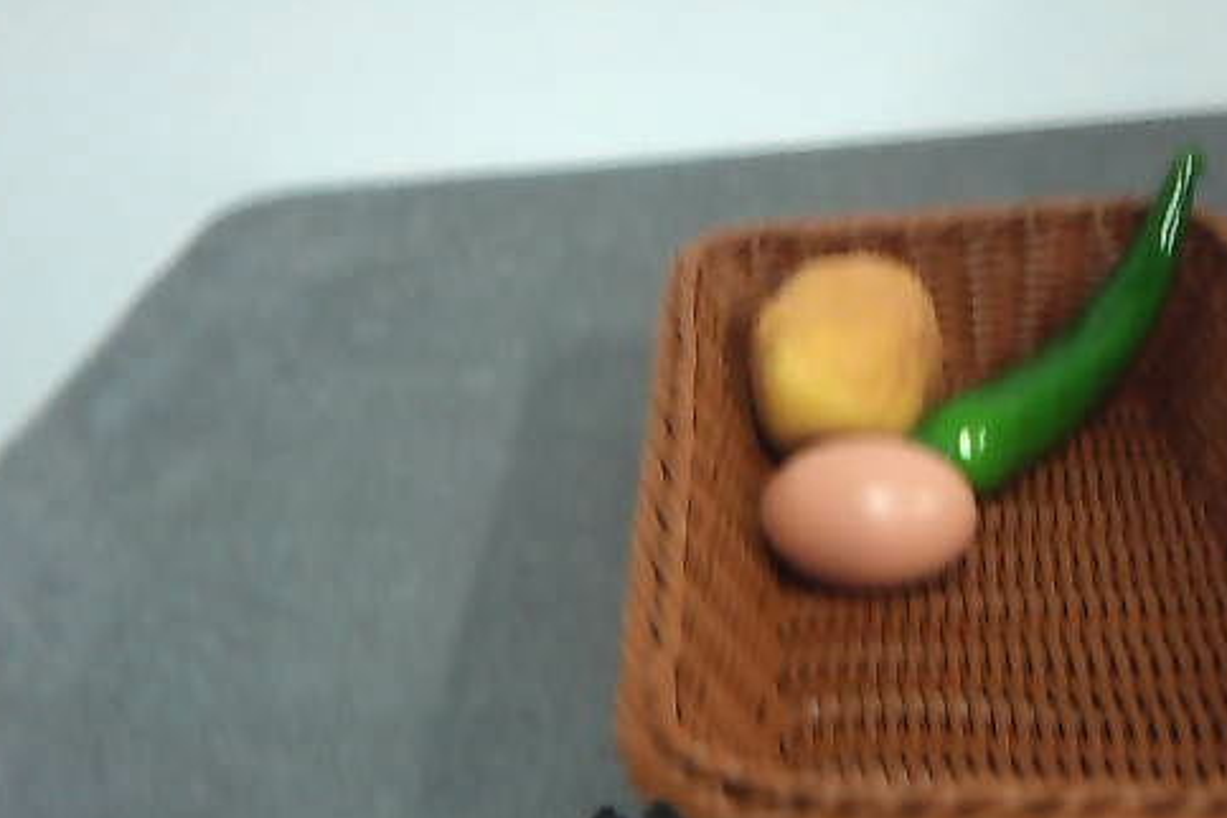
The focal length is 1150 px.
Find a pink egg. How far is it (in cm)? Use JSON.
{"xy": [862, 509], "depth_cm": 30.9}
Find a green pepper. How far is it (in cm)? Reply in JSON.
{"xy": [999, 428], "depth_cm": 34.8}
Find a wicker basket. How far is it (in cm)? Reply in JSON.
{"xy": [1157, 702], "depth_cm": 29.4}
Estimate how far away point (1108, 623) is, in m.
0.317
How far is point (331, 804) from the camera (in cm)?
30.1
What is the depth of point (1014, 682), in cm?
30.1
